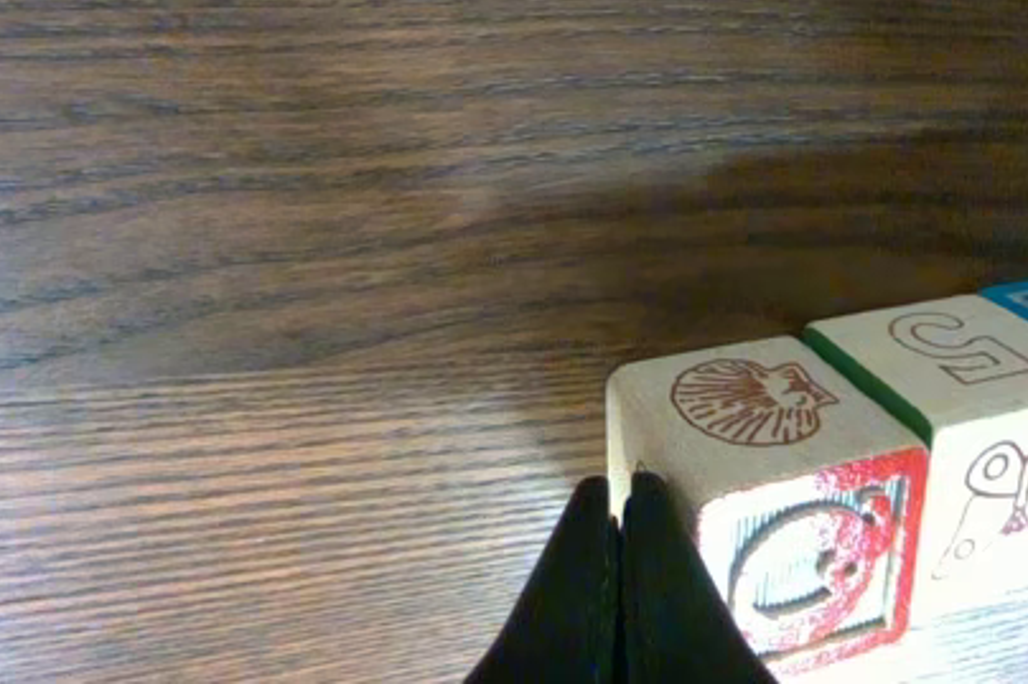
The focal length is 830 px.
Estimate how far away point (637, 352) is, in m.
0.114
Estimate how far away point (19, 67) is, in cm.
8.1
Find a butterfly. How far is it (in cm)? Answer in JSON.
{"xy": [1024, 484], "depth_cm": 10.4}
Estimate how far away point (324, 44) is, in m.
0.090
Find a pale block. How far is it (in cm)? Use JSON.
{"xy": [787, 464], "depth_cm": 9.1}
